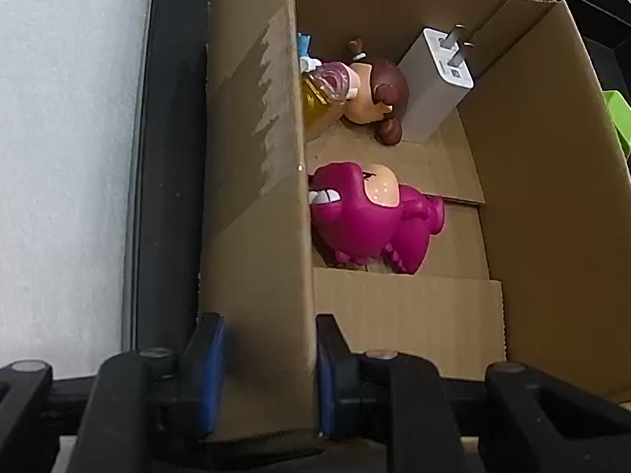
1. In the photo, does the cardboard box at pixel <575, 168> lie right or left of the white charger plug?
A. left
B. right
B. right
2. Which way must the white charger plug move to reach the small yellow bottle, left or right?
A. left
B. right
A. left
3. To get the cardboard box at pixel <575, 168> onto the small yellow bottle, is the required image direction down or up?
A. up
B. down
A. up
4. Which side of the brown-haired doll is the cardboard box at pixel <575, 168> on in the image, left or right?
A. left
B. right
B. right
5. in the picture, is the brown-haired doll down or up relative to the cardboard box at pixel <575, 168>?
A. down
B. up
B. up
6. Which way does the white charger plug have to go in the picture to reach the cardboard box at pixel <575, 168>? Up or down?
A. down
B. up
A. down
